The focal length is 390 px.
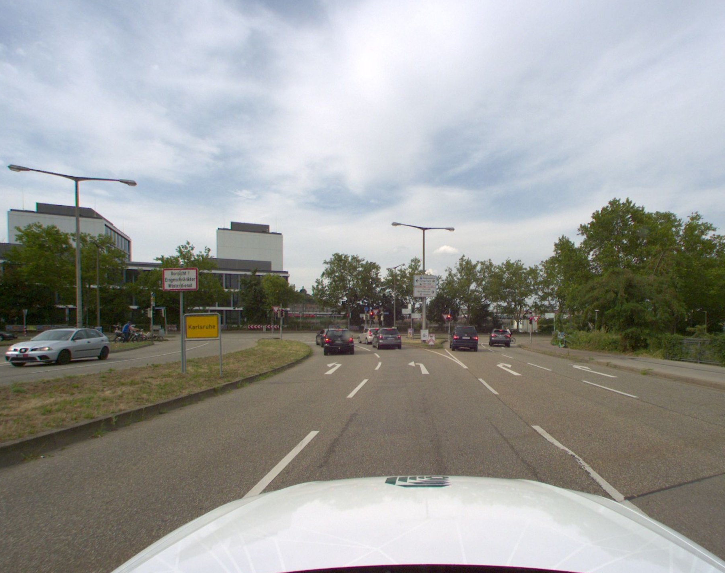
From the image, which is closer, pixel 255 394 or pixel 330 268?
pixel 255 394

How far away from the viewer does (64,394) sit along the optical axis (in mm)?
7583

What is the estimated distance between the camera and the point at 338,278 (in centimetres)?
6468

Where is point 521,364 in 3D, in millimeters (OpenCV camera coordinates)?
(6950, 3325, 15881)

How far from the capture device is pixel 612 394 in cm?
836

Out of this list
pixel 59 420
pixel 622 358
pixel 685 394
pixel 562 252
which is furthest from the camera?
pixel 562 252

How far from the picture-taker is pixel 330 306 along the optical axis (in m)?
64.9

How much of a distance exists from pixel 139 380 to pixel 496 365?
12181 mm

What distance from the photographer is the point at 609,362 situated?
1551cm

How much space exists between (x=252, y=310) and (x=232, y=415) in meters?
57.2

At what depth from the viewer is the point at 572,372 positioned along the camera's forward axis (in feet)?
42.4

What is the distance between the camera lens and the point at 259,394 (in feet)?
30.5

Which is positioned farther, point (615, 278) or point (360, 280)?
point (360, 280)

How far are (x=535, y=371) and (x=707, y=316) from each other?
61.2 m

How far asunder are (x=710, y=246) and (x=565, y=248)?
792 inches

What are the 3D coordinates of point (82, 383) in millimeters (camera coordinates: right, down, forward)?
(-5755, 2038, 8757)

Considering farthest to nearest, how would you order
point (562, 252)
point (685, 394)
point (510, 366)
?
point (562, 252) > point (510, 366) > point (685, 394)

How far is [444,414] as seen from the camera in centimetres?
658

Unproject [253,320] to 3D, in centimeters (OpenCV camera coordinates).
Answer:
(-1720, 563, 6543)

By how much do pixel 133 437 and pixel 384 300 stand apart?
207ft

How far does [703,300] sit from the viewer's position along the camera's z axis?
53.9 meters

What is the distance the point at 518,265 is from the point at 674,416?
243 ft
